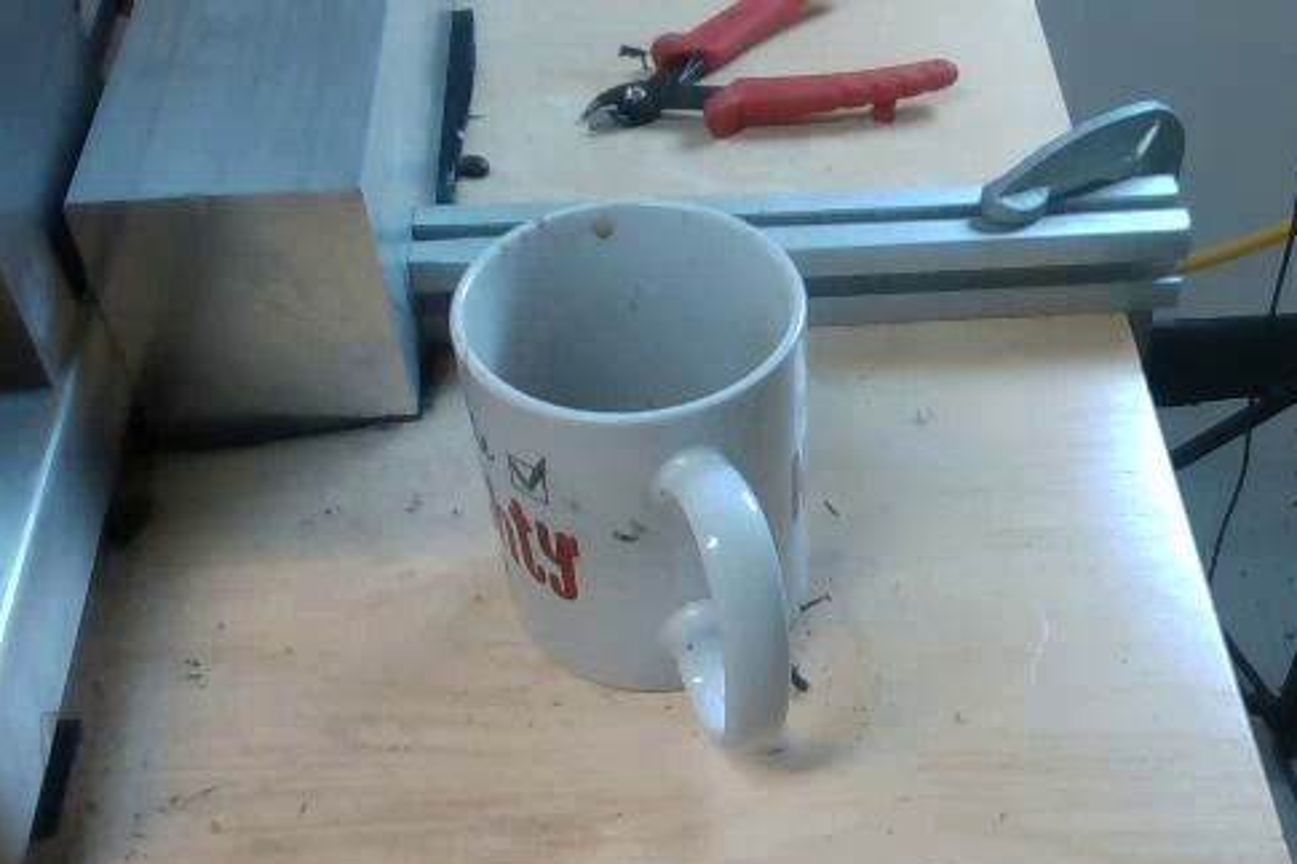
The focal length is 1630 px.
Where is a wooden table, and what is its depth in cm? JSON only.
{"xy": [1028, 857], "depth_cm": 40.5}
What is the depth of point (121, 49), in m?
0.492
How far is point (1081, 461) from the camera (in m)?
0.499
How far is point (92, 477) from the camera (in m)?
0.444
